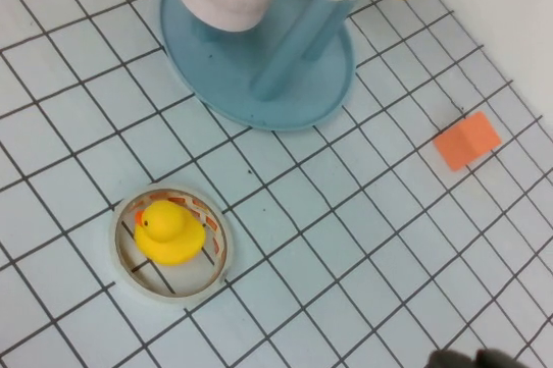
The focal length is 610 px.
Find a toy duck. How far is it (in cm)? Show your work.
Position in the image: (168, 237)
Edges: (143, 210), (191, 257)
Size in the image = sqrt((191 - 143)^2 + (257 - 210)^2) = 67 px
Actual size ≈ 5.0 cm
Distance = focal length * actual size / size in the image = 610 * 5.0 / 67 = 45.5 cm
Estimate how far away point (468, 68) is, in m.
0.647
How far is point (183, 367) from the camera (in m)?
0.432
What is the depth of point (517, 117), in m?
0.648
